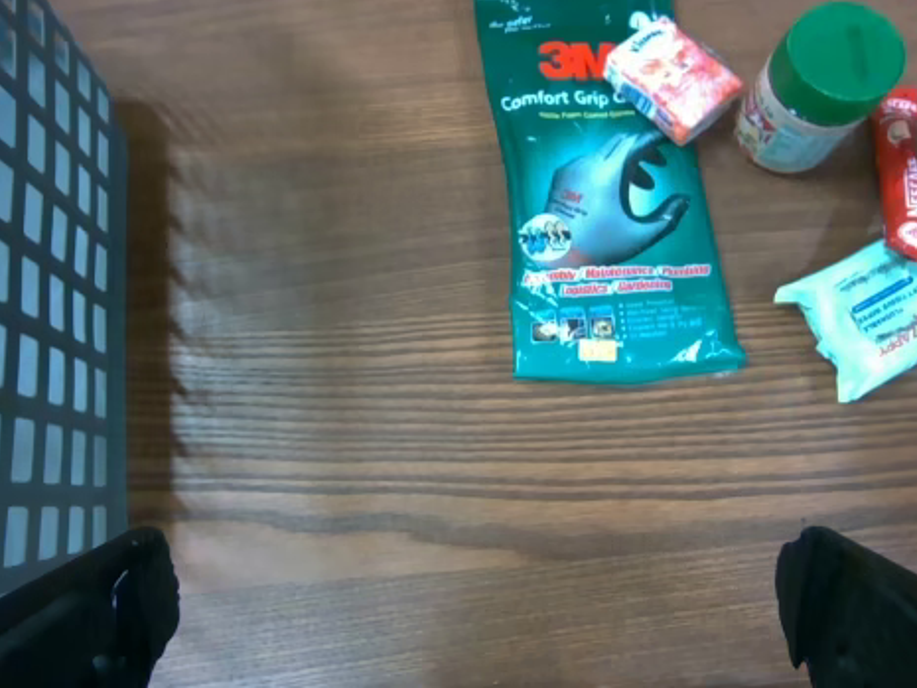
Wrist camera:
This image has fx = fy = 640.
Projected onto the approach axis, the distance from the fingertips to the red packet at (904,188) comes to 0.31 m.
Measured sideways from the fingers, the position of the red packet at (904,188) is 0.25 m to the right.
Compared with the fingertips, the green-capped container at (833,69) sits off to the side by 0.19 m to the right.
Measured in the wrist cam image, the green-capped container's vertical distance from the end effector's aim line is 0.05 m up.
